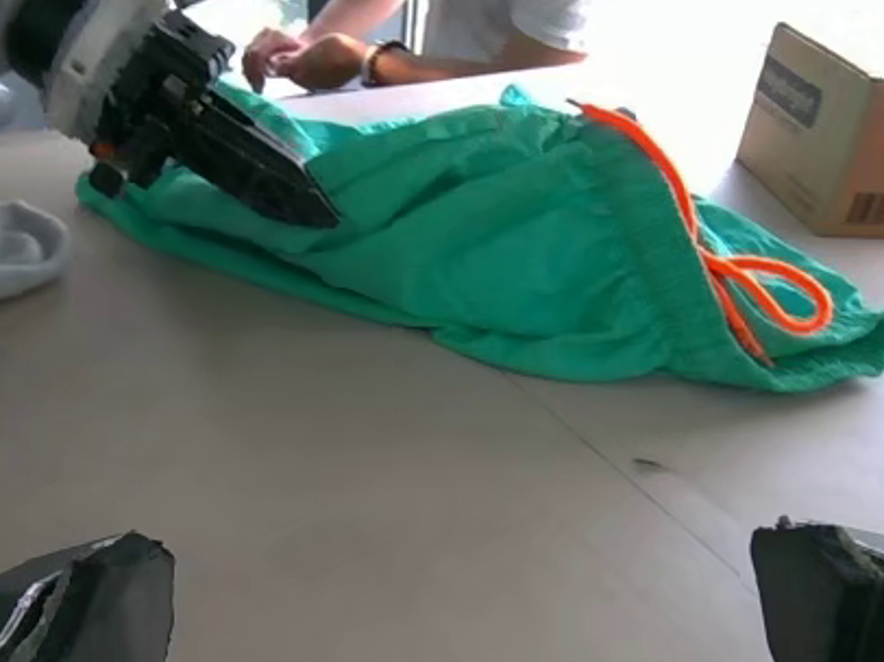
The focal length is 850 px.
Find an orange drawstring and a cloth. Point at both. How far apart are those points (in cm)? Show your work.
Orange drawstring: at (723, 271), depth ≈ 36.3 cm
Cloth: at (514, 231), depth ≈ 37.2 cm
Offset across the image ≈ 9.1 cm
Depth offset = 37.2 - 36.3 = 0.9 cm
Distance = sqrt(offset across the image^2 + depth offset^2) = sqrt(9.1^2 + 0.9^2) = 9.1 cm
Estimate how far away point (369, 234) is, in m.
0.387
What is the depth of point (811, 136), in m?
0.503
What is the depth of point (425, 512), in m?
0.289
